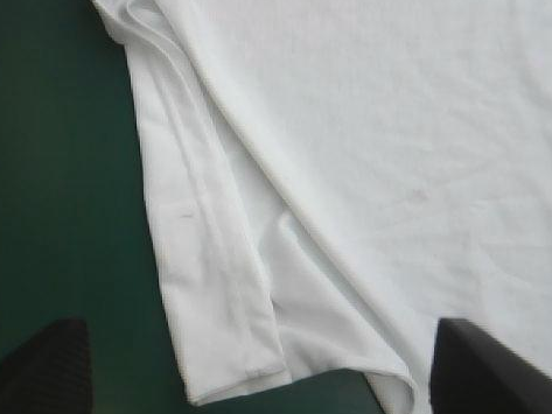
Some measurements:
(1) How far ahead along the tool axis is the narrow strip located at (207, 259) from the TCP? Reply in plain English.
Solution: In the pointing direction, the distance still to close between the jaws and the narrow strip located at (207, 259) is 22.7 centimeters.
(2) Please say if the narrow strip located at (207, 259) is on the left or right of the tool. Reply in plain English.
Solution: Horizontally, the narrow strip located at (207, 259) is offset from the gripper to the left.
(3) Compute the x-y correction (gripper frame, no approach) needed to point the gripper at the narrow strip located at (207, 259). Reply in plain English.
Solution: To center the narrow strip located at (207, 259) on the tool axis, the gripper moves 3.2 centimeters left and 8.8 centimeters down.
